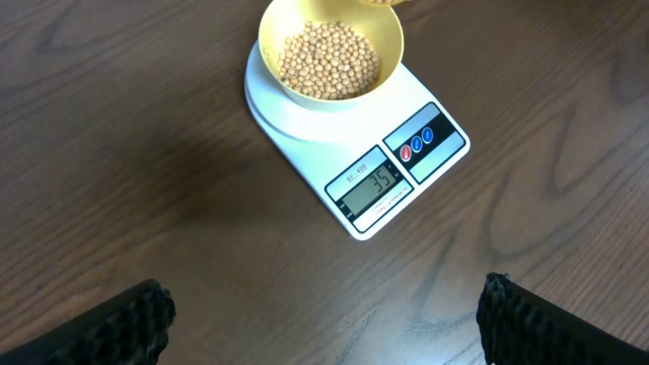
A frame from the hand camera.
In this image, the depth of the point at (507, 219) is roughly 32.0 cm.
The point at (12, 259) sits 29.3 cm from the camera.
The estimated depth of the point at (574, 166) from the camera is 33.7 cm.
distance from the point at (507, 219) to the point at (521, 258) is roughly 3.8 cm
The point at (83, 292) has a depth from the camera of 28.8 cm.
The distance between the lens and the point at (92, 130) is 32.7 cm.
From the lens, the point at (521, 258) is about 31.1 cm away.
